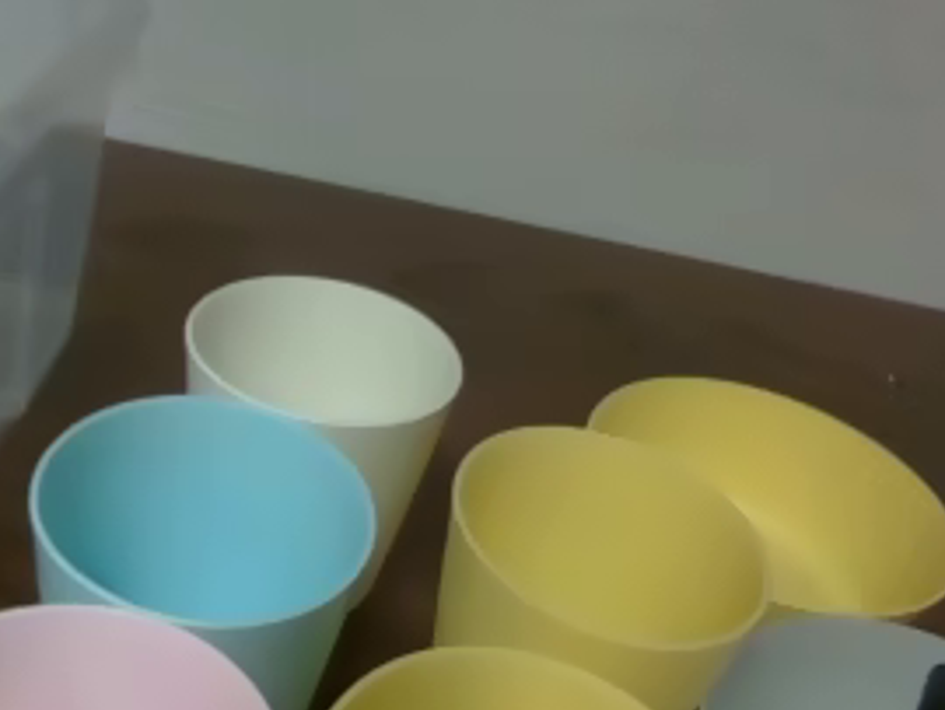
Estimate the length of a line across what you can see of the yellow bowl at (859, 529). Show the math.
True size: about 10.8 cm
Edge pixels: (677, 378), (921, 608)
Apparent size = sqrt((921 - 677)^2 + (608 - 378)^2) = 335 px
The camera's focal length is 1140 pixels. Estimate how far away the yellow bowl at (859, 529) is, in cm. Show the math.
Distance from the camera = focal length * true size / apparent size = 1140 * 10.8 / 335 = 36.8 cm
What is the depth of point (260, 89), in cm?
59.7
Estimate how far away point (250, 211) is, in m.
0.574
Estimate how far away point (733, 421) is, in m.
0.410
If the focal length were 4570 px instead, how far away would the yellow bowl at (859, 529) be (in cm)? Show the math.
Distance from the camera = focal length * true size / apparent size = 4570 * 10.8 / 335 = 147.3 cm
